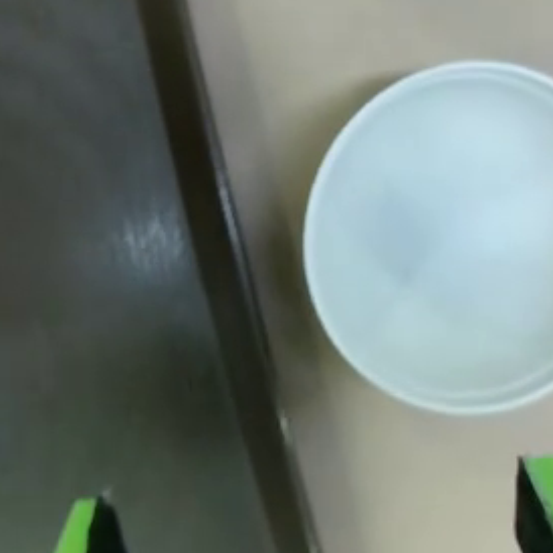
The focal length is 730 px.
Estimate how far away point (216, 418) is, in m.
0.27
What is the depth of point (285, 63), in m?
0.26
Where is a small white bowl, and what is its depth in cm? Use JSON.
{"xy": [475, 225], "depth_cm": 26.7}
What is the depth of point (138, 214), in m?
0.26
